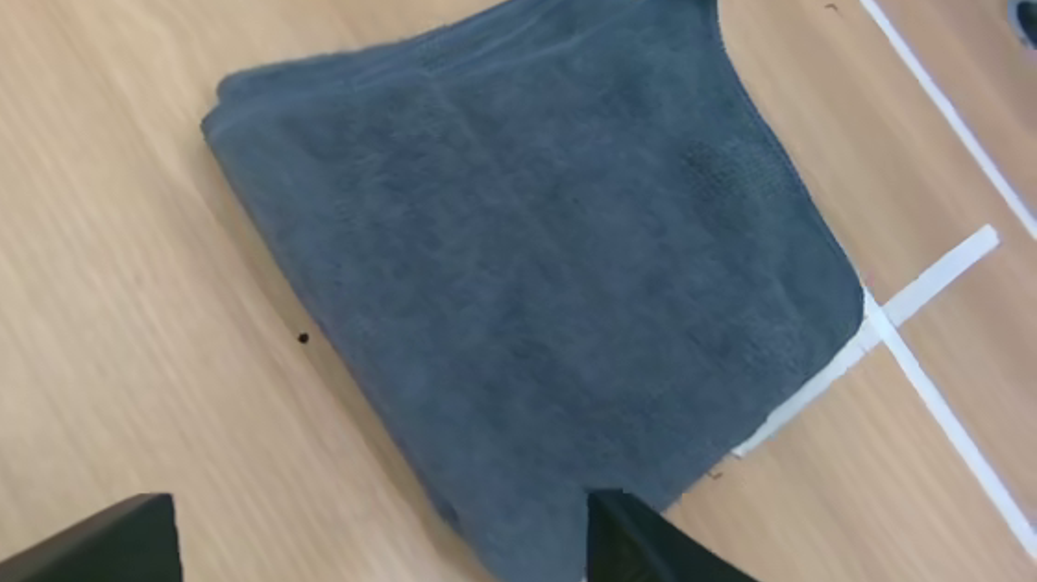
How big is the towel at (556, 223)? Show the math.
Actual span: about 17.2 cm
Opposite edges: (439, 30), (707, 470)
Apparent span = sqrt((707 - 439)^2 + (470 - 30)^2) = 515 px
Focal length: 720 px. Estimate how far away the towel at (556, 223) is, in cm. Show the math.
Distance from the camera = focal length * actual span / apparent span = 720 * 17.2 / 515 = 24.0 cm
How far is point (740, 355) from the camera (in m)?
0.244
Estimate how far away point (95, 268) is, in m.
0.194
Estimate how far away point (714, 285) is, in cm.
25.1
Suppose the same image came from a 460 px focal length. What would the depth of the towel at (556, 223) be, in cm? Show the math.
Distance from the camera = focal length * actual span / apparent span = 460 * 17.2 / 515 = 15.4 cm
